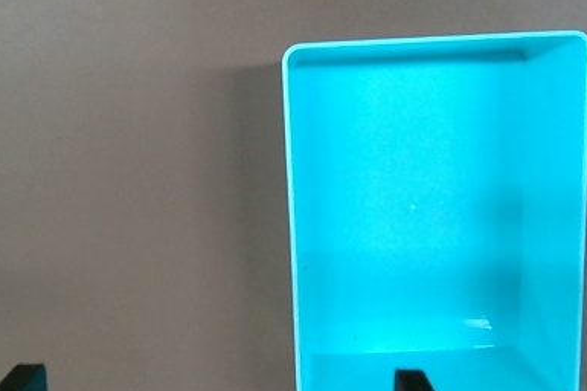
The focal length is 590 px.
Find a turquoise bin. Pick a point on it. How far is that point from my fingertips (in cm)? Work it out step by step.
Where the fingertips would meet: pixel (225, 381), depth ≈ 16.4 cm
Turquoise bin: pixel (438, 151), depth ≈ 57.1 cm
Ahead = object depth - fingertip depth = 57.1 - 16.4 = 40.7 cm
Right of the fingertips ≈ 17.9 cm
Down from the fingertips ≈ -7.3 cm
Straight-line distance = √(ahead² + right² + down²) = √(40.7² + 17.9² + (-7.3)²) = 45.1 cm
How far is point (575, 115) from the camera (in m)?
0.48
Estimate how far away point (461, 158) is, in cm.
57.1
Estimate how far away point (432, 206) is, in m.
0.58
